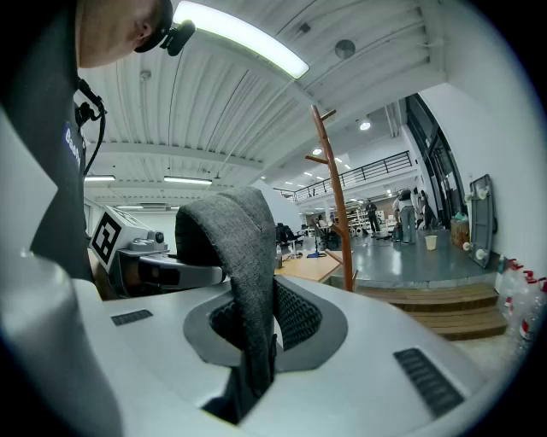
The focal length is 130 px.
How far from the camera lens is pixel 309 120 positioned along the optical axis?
188.2 centimetres

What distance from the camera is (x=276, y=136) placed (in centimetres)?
228.5

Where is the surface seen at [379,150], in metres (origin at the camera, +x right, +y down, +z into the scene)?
(5.370, -3.228, 4.974)

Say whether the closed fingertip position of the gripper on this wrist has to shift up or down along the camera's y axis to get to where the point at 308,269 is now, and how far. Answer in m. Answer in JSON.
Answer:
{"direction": "down", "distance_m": 0.496}

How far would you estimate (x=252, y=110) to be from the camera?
1.59m

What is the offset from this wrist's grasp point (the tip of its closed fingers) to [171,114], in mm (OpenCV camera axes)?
(-1419, -1481, 1169)

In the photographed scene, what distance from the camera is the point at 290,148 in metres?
2.40

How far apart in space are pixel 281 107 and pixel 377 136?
6428mm

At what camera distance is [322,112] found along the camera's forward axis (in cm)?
161.6

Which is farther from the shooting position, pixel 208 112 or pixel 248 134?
pixel 248 134

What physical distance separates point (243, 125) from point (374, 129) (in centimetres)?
654.1

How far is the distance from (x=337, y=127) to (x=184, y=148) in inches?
109.83

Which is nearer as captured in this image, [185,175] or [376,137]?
[185,175]

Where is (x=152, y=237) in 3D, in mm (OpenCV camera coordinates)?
(-177, 34, 151)

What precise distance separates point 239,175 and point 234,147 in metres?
1.63

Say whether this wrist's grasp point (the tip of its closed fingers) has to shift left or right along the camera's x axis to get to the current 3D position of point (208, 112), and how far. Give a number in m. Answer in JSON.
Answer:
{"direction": "left", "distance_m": 0.890}

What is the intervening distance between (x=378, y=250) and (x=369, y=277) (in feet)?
5.41

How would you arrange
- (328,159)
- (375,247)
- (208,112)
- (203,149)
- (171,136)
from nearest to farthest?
(328,159)
(208,112)
(171,136)
(203,149)
(375,247)

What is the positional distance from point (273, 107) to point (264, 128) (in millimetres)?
469

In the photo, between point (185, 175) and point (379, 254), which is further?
point (185, 175)

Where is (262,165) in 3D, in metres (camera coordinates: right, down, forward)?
(-0.227, -1.274, 3.171)

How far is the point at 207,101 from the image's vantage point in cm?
126.7

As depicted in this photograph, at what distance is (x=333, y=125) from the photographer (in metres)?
1.72

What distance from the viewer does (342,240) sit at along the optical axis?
1.423 ft

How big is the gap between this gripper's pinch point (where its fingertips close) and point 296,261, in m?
1.62

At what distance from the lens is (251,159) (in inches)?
117.21

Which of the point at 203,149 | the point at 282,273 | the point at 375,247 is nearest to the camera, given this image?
the point at 282,273
